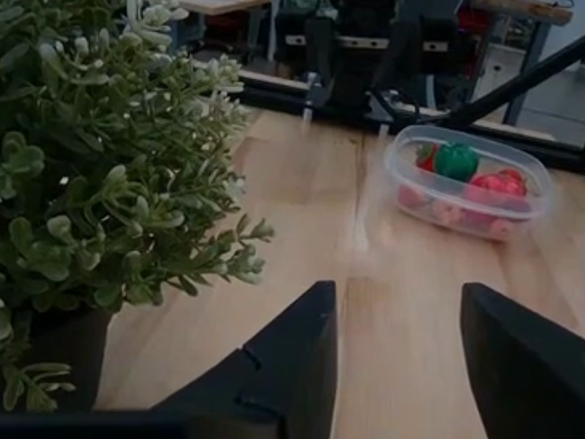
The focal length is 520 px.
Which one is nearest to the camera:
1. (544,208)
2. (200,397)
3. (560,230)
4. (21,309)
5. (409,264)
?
(200,397)

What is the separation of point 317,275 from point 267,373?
33.0 cm

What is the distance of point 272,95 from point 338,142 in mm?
146

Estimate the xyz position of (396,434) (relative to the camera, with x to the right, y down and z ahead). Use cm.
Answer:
(5.7, 11.7, 27.8)

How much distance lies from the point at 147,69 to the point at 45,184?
1.88 inches

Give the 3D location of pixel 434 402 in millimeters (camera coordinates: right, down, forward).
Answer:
(84, 108, 300)

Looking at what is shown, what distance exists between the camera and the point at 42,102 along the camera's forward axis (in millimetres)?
159

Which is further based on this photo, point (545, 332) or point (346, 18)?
point (346, 18)

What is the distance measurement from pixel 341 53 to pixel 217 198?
418 mm

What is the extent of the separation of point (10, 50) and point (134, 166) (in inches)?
1.78

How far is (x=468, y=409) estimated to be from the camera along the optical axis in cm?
29.9

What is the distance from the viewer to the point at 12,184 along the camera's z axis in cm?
13.7

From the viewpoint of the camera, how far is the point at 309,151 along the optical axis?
0.607m

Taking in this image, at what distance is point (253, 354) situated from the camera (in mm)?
72

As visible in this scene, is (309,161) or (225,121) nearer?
(225,121)

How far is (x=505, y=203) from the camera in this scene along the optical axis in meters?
0.474

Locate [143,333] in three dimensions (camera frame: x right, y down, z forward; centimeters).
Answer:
(-8.7, 6.8, 32.0)

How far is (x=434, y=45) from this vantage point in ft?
1.715

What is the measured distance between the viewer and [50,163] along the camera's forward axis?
16.1 centimetres

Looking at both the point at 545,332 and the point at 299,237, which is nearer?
the point at 545,332

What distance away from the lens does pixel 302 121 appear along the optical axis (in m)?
0.699

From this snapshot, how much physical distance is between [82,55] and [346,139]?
1.718 ft

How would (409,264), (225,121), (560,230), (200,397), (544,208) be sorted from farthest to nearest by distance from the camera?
(560,230)
(544,208)
(409,264)
(225,121)
(200,397)
